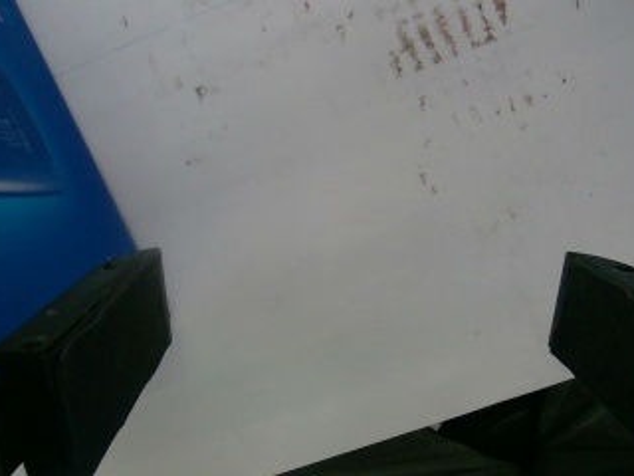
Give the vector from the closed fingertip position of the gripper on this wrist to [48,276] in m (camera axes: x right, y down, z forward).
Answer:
(-0.129, 0.010, 0.076)

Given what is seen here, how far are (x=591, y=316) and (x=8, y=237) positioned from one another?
0.20 meters

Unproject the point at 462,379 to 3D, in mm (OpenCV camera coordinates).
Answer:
(98, 96, 290)

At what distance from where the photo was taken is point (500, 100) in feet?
0.84

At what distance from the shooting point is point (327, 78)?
255mm

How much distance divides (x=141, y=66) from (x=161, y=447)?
256mm

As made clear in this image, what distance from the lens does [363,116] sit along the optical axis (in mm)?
259

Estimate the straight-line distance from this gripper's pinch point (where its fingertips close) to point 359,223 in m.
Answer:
0.16

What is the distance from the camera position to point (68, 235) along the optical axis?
0.21 meters

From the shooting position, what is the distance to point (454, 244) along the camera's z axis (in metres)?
0.27

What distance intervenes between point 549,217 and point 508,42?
0.355 ft

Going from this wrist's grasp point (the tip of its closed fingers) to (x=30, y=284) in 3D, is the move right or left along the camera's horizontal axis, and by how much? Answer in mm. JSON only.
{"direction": "left", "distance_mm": 129}

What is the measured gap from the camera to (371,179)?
266 millimetres

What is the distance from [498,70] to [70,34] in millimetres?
254

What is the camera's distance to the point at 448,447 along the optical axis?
1.605 feet

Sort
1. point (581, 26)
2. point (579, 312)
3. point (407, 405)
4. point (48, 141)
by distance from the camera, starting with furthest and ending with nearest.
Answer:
point (407, 405)
point (581, 26)
point (48, 141)
point (579, 312)

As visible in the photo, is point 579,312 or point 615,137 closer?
point 579,312

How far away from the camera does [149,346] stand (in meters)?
0.08

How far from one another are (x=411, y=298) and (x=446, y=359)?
50 mm

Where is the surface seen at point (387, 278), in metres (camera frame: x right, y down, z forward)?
(0.045, 0.026, 0.278)

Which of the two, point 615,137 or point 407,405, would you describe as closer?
point 615,137

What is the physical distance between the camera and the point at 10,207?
184mm

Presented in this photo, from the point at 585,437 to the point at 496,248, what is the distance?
304 millimetres

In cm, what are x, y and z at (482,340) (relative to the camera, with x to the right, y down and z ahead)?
(11.0, 6.8, 28.4)

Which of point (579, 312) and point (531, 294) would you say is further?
point (531, 294)

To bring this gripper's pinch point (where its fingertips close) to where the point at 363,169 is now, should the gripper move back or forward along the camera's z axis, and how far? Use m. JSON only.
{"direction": "forward", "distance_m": 0.152}

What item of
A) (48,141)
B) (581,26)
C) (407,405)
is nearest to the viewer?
(48,141)
